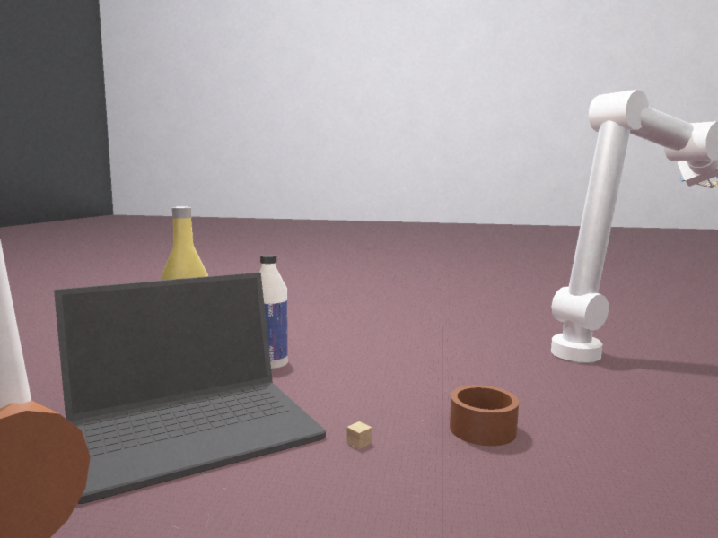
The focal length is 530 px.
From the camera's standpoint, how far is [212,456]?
655 mm

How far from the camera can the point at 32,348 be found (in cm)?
108.8

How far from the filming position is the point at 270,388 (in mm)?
866

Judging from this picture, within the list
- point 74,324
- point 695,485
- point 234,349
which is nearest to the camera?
point 695,485

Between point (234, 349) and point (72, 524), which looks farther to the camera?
point (234, 349)

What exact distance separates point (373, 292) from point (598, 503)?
3.593 ft

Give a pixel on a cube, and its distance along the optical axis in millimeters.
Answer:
(359, 435), 697 millimeters

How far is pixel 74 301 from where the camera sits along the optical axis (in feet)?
2.491

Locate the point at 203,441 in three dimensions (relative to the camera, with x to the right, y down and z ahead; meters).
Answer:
(-0.202, 0.225, 0.692)

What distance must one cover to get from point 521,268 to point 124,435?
1.724m

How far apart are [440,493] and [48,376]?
726mm

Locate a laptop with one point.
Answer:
(171, 379)

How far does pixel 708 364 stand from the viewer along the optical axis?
104.0cm

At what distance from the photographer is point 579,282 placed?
1.039 metres

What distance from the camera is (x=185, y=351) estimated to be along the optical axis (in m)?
0.829

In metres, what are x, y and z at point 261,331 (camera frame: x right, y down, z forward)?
(-0.163, 0.105, 0.894)

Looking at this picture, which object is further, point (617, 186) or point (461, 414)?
point (617, 186)

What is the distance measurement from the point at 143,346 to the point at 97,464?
0.201 m

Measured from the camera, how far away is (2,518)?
32.6 cm
